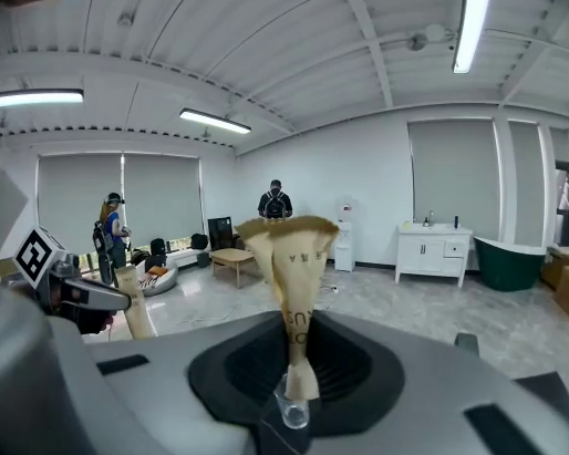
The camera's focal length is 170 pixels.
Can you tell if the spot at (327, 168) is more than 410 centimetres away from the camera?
Nope.
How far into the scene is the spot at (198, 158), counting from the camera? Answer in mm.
3751 millimetres.
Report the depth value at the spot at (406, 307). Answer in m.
1.44 metres.
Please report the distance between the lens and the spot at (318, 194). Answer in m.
3.13 metres.
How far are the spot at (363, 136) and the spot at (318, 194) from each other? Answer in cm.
133 centimetres.
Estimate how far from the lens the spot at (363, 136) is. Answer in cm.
247 centimetres.
